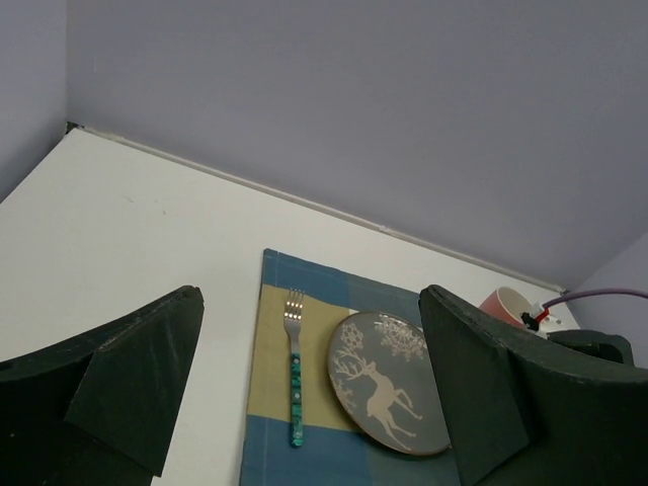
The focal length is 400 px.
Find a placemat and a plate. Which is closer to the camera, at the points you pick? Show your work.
Placemat: pixel (336, 455), depth ≈ 44.1 cm
Plate: pixel (381, 375), depth ≈ 54.5 cm
Depths: 44.1 < 54.5
Closer to the camera: placemat
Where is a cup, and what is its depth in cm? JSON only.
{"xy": [504, 304], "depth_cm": 65.2}
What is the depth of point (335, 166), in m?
0.748
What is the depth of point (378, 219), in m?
0.836
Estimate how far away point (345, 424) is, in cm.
47.3
